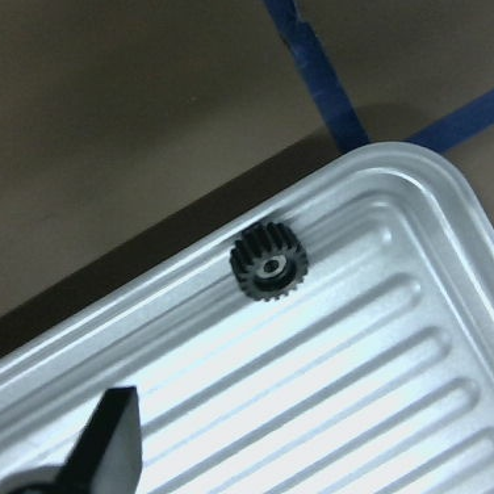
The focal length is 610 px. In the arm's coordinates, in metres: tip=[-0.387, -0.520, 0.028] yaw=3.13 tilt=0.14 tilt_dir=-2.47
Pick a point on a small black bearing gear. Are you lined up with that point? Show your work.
Small black bearing gear: at (268, 258)
Going straight down, the gripper lands at: (301, 356)
Gap right in the image ≈ -0.011 m
Gap up in the image ≈ 0.035 m
Image right, in the arm's axes = (cos(yaw), sin(yaw)) = (cos(3.13), sin(3.13)) = (-1.000, 0.012)
Image up, in the arm's axes = (-sin(yaw), cos(yaw)) = (-0.012, -1.000)
Move = gap right · image right + gap up · image up = -0.011 · (-1.000, 0.012) + 0.035 · (-0.012, -1.000) = (0.011, -0.035) m
Target = tip + move = (-0.387, -0.520) + (0.011, -0.035) = (-0.376, -0.555) m
Length of the move = √(0.011² + (-0.035)²) = 0.037 m
Lined up (within 0.02 m)? 0.037 ≥ 0.02, so no
